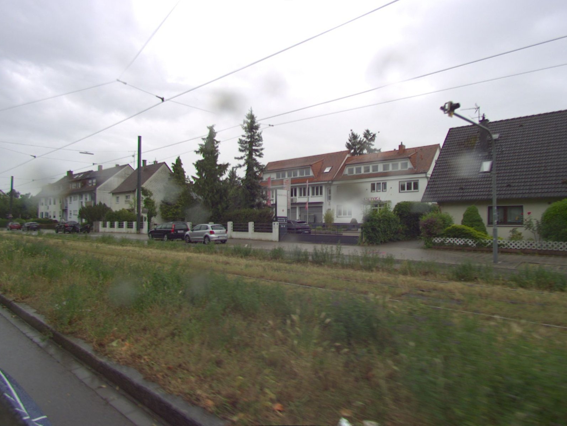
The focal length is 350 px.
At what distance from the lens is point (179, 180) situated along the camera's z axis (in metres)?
56.4

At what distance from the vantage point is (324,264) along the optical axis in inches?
470

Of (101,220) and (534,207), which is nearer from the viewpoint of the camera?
(534,207)

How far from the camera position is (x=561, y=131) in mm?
22377

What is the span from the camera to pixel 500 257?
17.0 m

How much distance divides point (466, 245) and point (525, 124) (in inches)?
498

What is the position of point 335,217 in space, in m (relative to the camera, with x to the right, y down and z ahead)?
(7.85, 0.66, 53.66)

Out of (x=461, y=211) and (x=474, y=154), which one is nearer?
(x=461, y=211)

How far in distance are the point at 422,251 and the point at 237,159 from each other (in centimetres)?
1959

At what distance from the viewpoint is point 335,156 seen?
2305 inches

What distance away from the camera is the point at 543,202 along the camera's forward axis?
19818mm

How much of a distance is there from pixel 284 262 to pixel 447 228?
11.8 metres

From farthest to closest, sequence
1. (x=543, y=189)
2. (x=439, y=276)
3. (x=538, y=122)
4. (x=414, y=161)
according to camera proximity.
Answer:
1. (x=414, y=161)
2. (x=538, y=122)
3. (x=543, y=189)
4. (x=439, y=276)

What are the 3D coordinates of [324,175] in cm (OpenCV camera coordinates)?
(649, -574, 5581)

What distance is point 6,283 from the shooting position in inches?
275

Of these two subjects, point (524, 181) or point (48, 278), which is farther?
point (524, 181)

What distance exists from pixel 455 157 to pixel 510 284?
64.3 ft

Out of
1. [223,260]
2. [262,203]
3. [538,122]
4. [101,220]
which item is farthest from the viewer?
[101,220]

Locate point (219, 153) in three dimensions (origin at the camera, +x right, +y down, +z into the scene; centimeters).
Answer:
(-656, -592, 3624)

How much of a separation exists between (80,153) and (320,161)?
117 feet

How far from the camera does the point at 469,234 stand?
58.9 ft

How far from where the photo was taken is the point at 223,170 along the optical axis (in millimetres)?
34679

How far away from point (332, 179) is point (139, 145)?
2757cm
